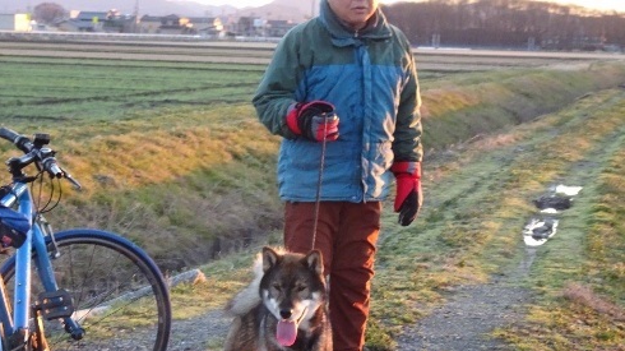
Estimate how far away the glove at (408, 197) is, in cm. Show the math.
Edges: (404, 161), (408, 226)
Real size ≈ 23.1 cm
Apparent size = √((408 - 404)² + (226 - 161)²) = 65 px
Focal length ≈ 1720 px
Distance from the camera = focal length · real size / apparent size = 1720 · 23.1 / 65 = 611.3 cm
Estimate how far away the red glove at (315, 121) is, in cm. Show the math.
Edges: (284, 120), (339, 120)
Real size ≈ 18.7 cm
Apparent size = 339 - 284 = 55 px
Distance from the camera = focal length · real size / apparent size = 1720 · 18.7 / 55 = 584.8 cm
